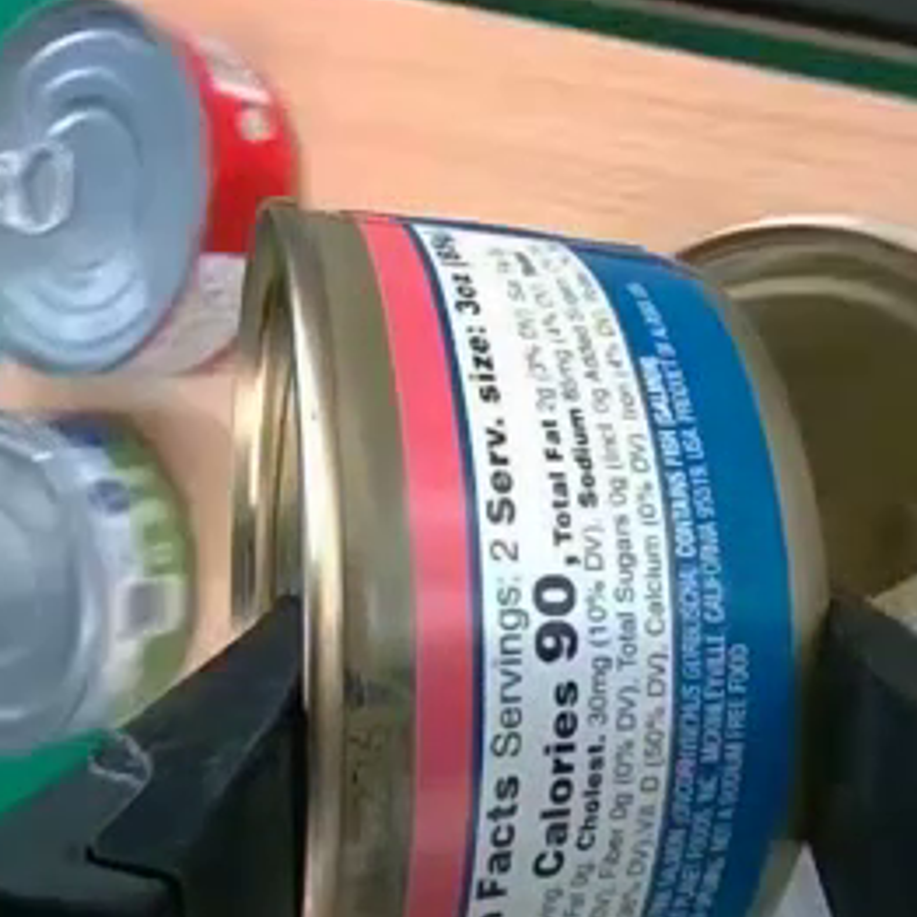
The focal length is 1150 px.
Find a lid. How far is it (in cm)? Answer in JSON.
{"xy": [78, 159], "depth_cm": 25.7}
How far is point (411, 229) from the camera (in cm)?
10.7
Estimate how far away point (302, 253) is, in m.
0.101
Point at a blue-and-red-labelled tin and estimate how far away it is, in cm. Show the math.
Position in the image: (523, 502)
Endpoints: (306, 623), (817, 623)
Apparent span = 817 − 306 = 511 px
Real span ≈ 4.2 cm
Distance from the camera = focal length × real span / apparent span = 1150 × 4.2 / 511 = 9.5 cm
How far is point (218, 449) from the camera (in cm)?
27.6
